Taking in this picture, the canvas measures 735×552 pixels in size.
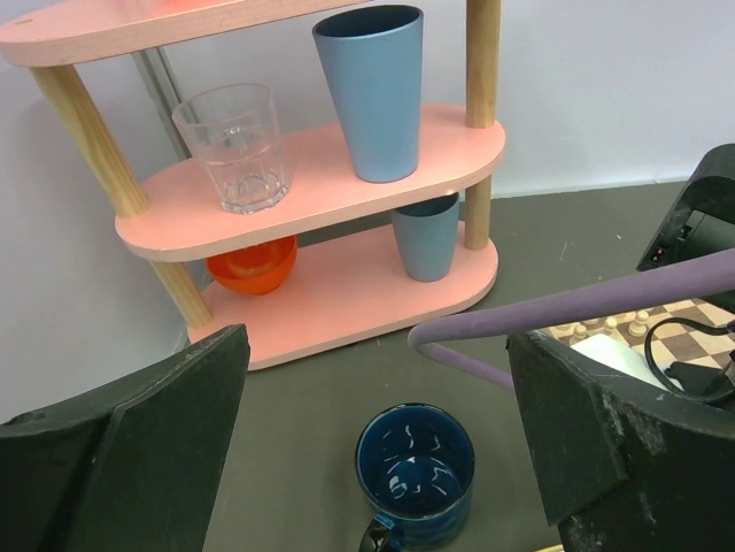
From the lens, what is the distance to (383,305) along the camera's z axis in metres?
0.526

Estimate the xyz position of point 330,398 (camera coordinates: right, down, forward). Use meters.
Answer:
(-0.046, 0.129, 0.475)

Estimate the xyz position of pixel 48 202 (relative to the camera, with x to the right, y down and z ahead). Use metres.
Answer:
(-0.300, -0.068, 0.410)

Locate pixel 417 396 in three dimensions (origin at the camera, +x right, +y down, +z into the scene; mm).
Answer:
(45, 123, 463)

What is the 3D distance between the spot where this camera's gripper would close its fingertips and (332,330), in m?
0.366

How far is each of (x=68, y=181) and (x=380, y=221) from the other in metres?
0.401

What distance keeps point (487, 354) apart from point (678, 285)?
41.8 centimetres

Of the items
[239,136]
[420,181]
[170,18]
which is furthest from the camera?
[420,181]

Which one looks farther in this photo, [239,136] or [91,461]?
[239,136]

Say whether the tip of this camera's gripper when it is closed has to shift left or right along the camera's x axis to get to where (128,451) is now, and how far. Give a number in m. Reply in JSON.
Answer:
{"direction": "left", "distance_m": 0.045}

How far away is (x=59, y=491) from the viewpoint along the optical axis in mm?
63

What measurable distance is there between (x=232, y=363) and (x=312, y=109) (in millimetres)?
592

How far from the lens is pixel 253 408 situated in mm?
478

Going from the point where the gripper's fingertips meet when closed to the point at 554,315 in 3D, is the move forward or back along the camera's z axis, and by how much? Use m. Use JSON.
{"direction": "back", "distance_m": 0.043}

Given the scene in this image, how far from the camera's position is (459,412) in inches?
17.46

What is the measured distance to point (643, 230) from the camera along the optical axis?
1.969 ft

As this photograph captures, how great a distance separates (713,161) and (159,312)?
572mm

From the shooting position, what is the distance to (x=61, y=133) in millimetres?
430

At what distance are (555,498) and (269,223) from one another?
12.90 inches

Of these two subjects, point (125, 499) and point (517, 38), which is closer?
point (125, 499)

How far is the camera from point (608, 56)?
23.38 inches

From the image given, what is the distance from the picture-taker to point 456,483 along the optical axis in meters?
0.381

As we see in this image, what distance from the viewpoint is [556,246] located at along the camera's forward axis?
0.601 metres

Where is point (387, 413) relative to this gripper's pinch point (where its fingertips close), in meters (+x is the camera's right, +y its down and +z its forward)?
(0.010, 0.090, 0.208)

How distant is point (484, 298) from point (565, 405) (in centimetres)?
45.5

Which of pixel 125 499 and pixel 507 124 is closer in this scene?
pixel 125 499

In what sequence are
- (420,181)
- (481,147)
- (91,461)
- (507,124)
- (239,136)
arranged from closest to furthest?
(91,461) → (239,136) → (420,181) → (481,147) → (507,124)
